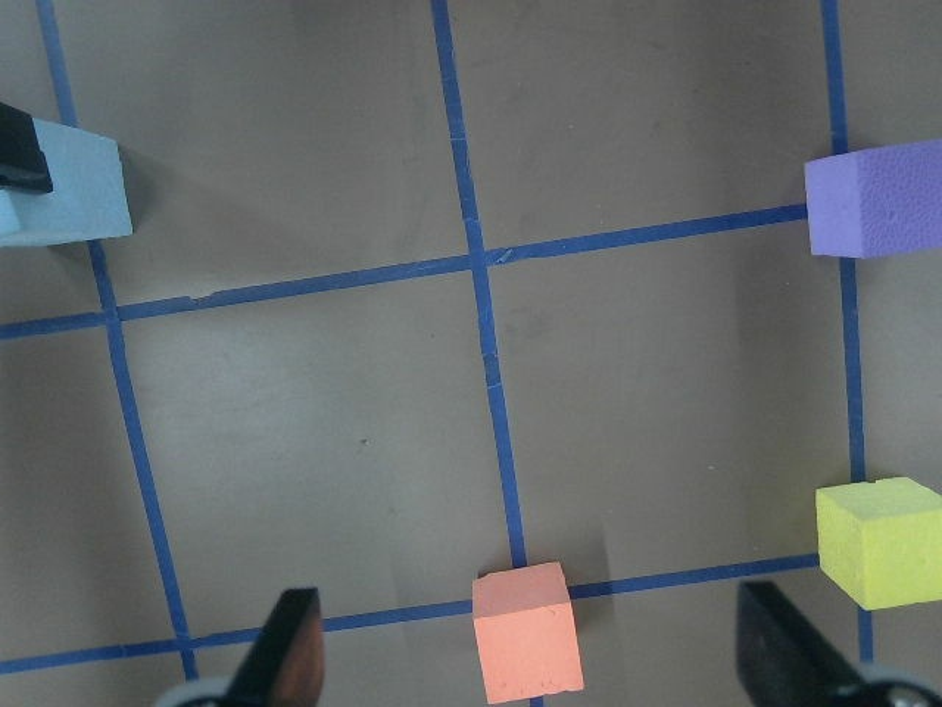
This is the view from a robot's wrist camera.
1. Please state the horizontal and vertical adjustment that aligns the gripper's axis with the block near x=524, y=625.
0.7 in to the right; 5.1 in down
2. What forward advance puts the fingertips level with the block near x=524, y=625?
9.2 in
